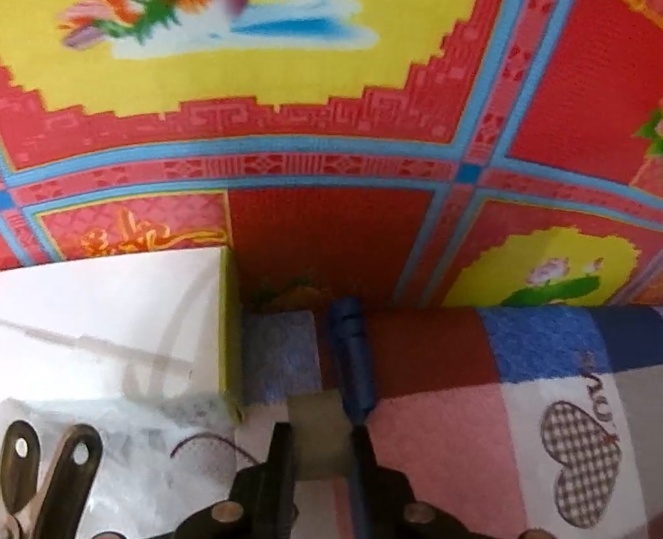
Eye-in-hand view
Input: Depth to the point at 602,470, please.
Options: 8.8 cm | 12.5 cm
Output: 12.5 cm
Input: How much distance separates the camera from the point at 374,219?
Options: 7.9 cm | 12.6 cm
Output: 12.6 cm
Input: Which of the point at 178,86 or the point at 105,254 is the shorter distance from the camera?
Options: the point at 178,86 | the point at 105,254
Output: the point at 178,86
